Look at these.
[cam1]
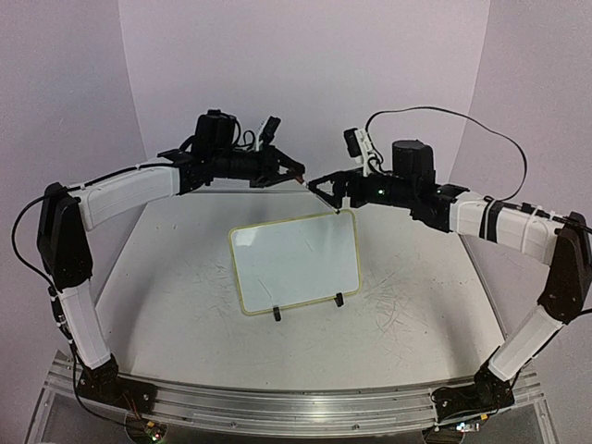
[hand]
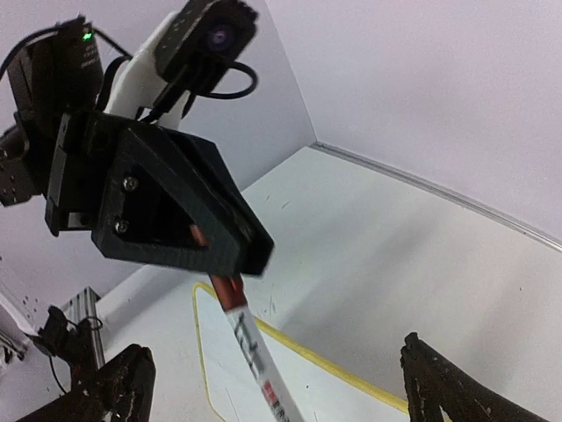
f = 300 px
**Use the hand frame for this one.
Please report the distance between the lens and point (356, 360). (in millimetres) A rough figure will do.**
361 mm

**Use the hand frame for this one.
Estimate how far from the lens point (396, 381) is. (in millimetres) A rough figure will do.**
317 mm

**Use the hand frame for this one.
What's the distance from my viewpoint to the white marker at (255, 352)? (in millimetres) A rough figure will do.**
114 mm

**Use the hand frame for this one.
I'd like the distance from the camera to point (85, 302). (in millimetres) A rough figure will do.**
625 mm

